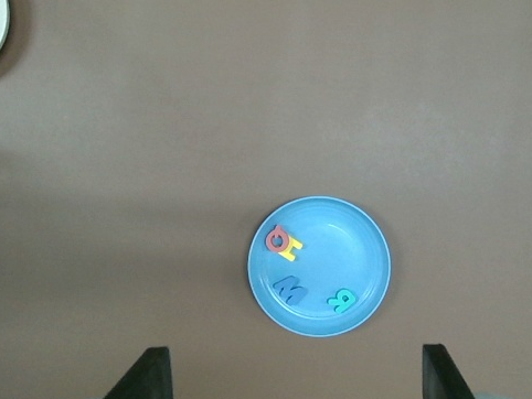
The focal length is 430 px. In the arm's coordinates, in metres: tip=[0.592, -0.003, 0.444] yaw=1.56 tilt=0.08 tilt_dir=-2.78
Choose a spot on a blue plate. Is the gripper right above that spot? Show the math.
Blue plate: pixel (366, 244)
Spot straight below the gripper: (324, 224)
Offset right in the image: about 0.060 m
Offset up in the image: about -0.028 m
Image right, in the arm's axes = (cos(yaw), sin(yaw)) = (cos(1.56), sin(1.56)) = (0.011, 1.000)
Image up, in the arm's axes = (-sin(yaw), cos(yaw)) = (-1.000, 0.011)
Move = offset right * image right + offset up * image up = 0.060 * (0.011, 1.000) + (-0.028) * (-1.000, 0.011) = (0.029, 0.060) m
Target = tip + move = (0.592, -0.003) + (0.029, 0.060) = (0.621, 0.057) m
Distance to move = sqrt(0.029^2 + 0.060^2) = 0.067 m
Lined up (within 0.02 m)? 0.067 >= 0.02, so no
